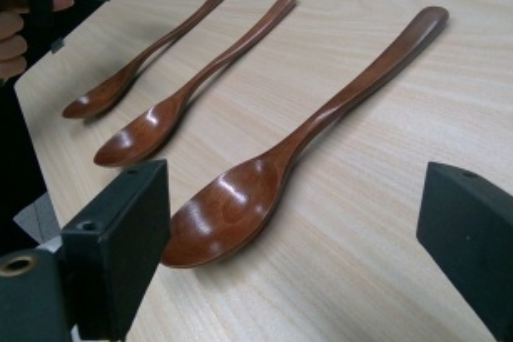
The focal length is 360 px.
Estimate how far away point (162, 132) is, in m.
0.23
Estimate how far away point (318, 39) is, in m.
0.23
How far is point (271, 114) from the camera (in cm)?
20.7
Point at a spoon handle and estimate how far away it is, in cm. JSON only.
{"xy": [426, 25], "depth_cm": 18.0}
